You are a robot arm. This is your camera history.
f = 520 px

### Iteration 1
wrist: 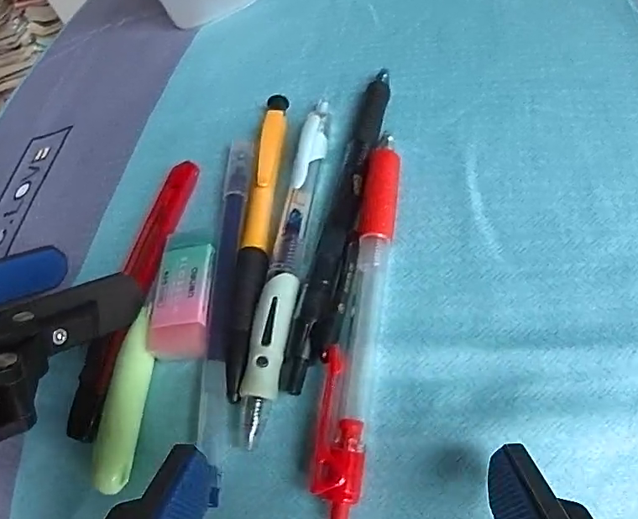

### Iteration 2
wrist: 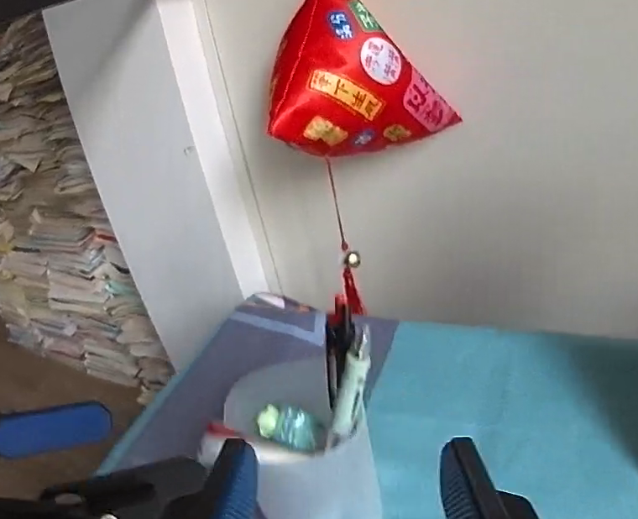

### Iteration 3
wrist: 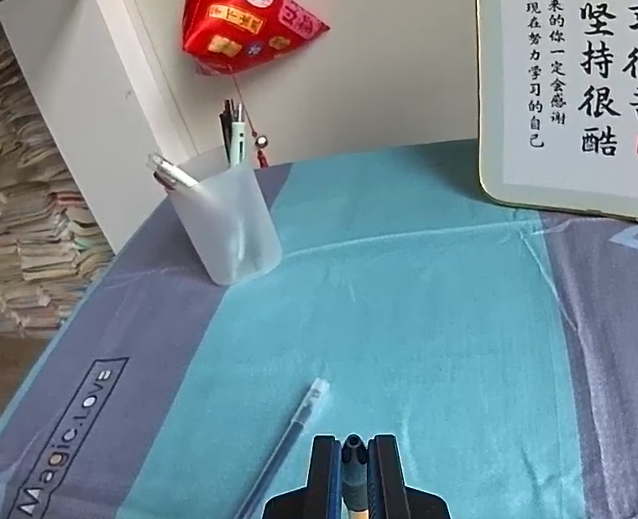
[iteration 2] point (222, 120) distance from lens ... 25.9 inches
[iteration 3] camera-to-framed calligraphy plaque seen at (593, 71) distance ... 13.0 inches
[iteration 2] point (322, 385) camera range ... 10.1 inches
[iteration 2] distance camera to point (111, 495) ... 4.9 inches
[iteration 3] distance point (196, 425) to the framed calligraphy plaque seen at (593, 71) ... 14.8 inches
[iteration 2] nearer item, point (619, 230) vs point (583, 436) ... Point (583, 436)
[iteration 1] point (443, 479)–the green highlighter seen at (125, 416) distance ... 4.0 inches
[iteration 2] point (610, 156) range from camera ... 18.6 inches
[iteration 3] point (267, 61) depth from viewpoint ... 29.2 inches
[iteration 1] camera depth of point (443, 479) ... 4.9 inches
